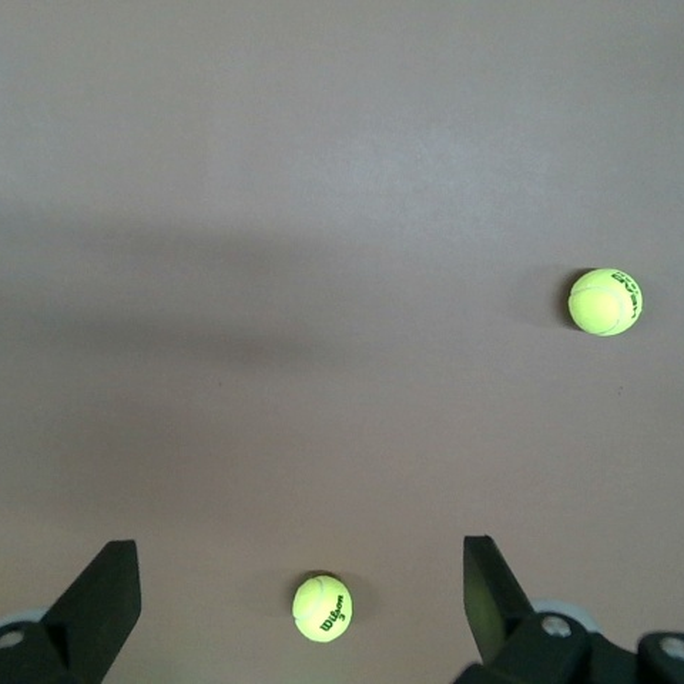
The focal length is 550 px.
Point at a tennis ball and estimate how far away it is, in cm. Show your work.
Pixel: (606, 298)
Edge pixels: (605, 268), (605, 335)
Span in the image = 335 - 268 = 67 px
True span ~ 6.5 cm
Depth = focal length * true span / span in the image = 550 * 6.5 / 67 = 53.4 cm
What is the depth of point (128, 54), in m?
0.517
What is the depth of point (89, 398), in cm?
60.0
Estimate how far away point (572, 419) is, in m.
0.613
